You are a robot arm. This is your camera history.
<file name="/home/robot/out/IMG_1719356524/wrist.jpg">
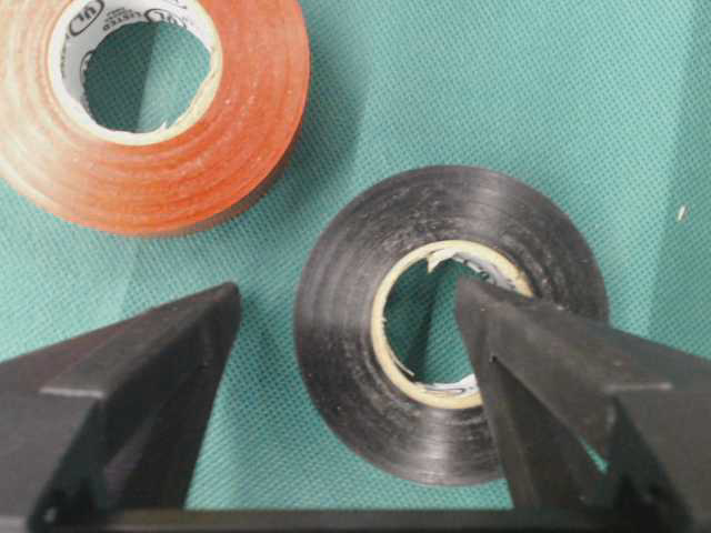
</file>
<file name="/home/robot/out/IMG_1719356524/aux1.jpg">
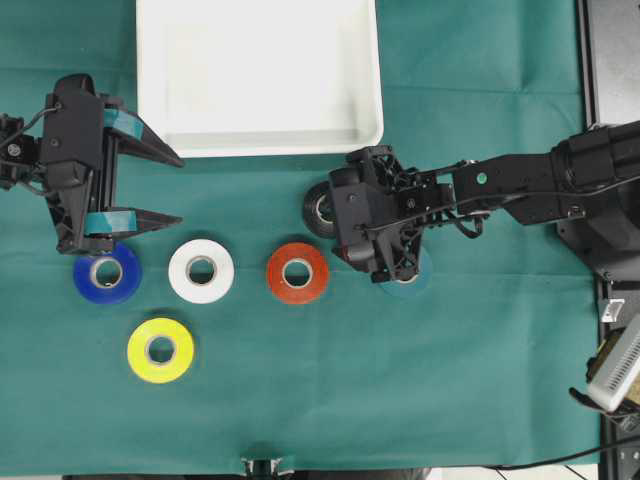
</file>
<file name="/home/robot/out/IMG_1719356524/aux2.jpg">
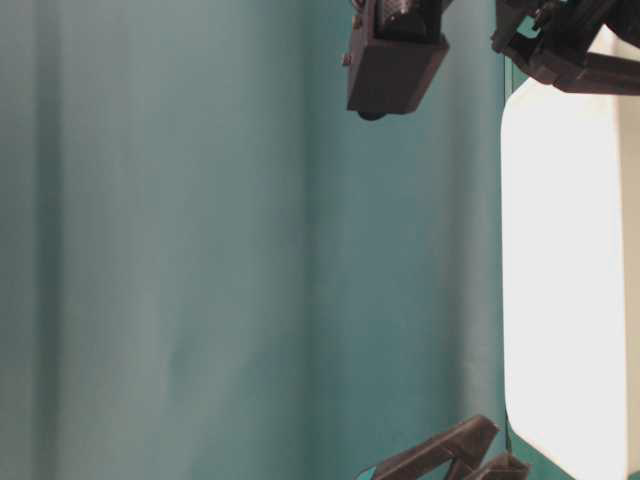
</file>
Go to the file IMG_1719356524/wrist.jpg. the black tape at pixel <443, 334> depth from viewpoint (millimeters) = 175
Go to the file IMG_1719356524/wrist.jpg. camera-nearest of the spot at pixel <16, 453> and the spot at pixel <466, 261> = spot at pixel <16, 453>
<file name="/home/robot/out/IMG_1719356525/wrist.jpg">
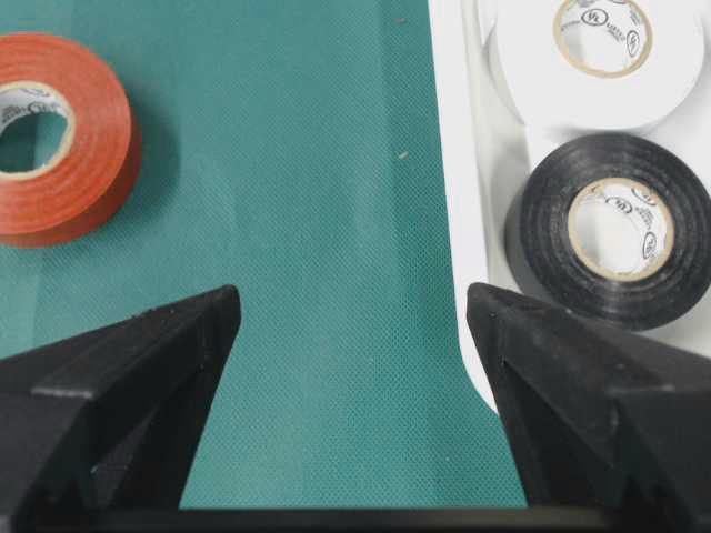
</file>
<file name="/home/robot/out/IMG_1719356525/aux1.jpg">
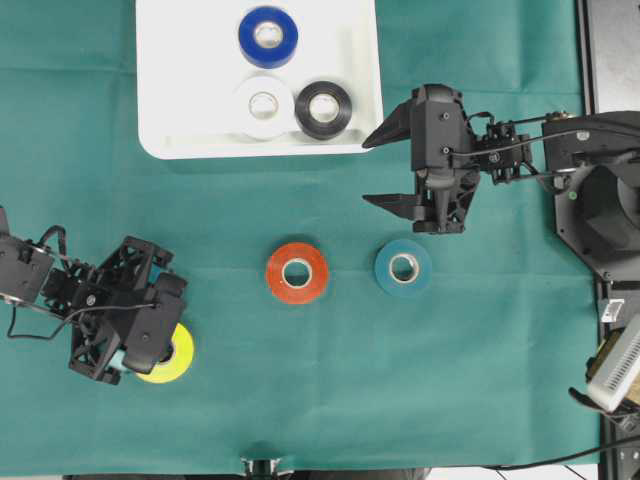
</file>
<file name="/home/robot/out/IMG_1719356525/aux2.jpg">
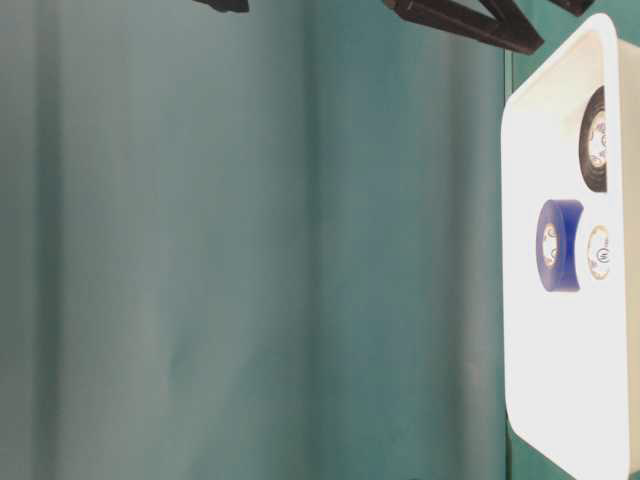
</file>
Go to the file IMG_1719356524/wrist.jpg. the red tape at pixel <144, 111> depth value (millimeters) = 170
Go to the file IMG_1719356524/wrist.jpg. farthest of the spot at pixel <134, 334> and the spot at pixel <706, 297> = spot at pixel <706, 297>
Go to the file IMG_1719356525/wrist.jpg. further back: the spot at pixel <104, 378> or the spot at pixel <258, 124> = spot at pixel <258, 124>
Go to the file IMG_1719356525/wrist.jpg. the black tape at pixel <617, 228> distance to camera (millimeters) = 265
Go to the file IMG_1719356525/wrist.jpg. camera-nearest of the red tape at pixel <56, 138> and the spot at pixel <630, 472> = spot at pixel <630, 472>
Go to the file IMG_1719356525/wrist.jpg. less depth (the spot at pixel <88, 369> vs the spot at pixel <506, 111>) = spot at pixel <88, 369>
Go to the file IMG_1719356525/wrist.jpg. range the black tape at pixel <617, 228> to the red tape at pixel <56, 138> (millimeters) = 208
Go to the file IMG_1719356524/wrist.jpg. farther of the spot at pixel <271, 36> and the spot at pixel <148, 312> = spot at pixel <271, 36>
